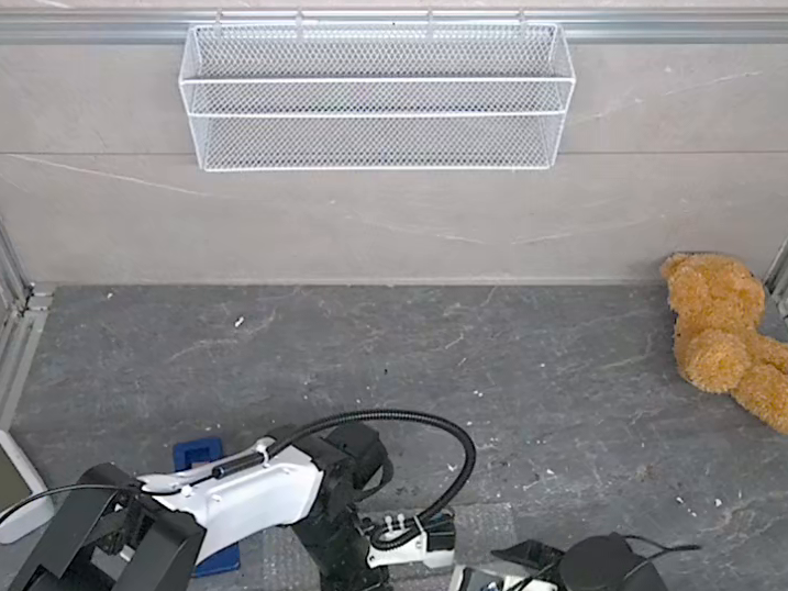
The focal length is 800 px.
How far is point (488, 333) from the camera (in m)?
1.181
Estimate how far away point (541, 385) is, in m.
1.108
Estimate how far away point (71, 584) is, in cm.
51.5
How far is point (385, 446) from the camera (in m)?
0.821
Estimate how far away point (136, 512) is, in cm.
54.2
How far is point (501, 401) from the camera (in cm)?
109.9
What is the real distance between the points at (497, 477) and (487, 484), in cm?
1.9
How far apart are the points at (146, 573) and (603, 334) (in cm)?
85.9
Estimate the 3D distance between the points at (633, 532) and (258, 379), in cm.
53.1
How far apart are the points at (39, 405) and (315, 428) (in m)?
0.570
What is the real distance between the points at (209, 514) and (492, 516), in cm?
51.4
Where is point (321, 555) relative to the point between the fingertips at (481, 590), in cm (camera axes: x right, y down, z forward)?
-16.1, -4.1, -2.2
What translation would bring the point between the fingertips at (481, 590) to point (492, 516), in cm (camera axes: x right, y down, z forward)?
3.8, -4.1, 16.8
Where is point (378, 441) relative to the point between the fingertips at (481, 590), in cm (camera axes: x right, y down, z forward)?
-10.4, -15.1, 0.6
